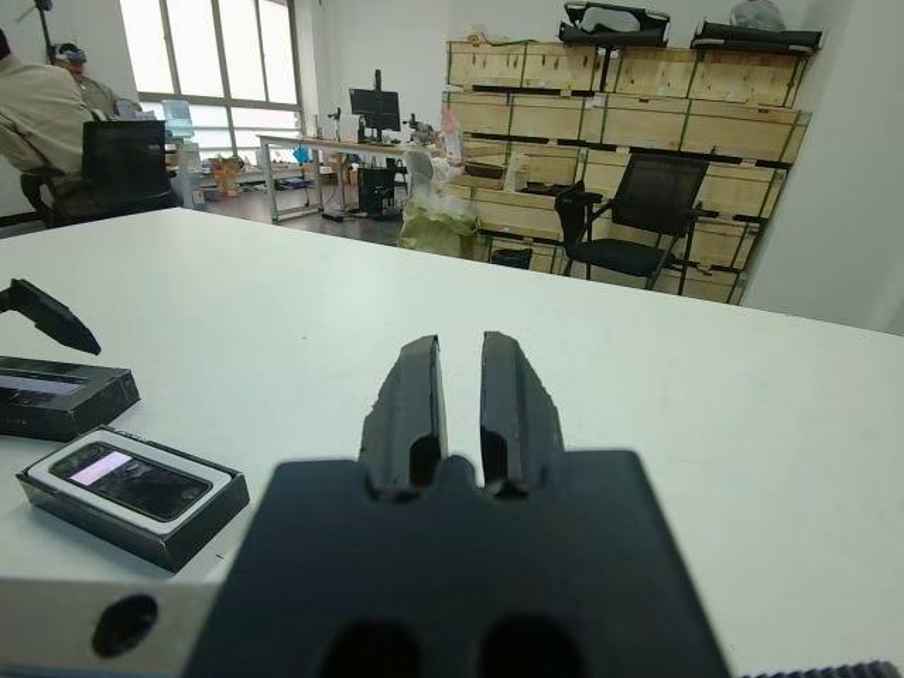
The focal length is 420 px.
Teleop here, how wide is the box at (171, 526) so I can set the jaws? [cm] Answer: 5.4 cm
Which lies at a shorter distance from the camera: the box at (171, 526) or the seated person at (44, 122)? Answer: the box
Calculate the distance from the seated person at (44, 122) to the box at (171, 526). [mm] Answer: 2600 mm
